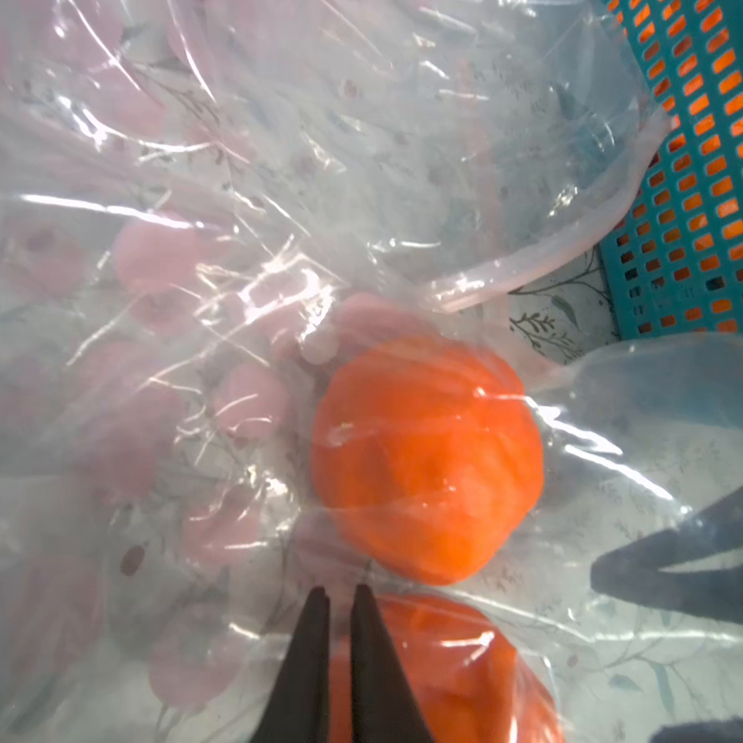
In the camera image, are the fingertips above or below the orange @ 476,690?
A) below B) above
B
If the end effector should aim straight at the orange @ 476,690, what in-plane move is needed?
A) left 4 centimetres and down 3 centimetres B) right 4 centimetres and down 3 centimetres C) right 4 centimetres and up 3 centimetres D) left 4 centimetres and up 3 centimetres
B
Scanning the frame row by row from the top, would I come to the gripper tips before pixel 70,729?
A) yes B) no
A
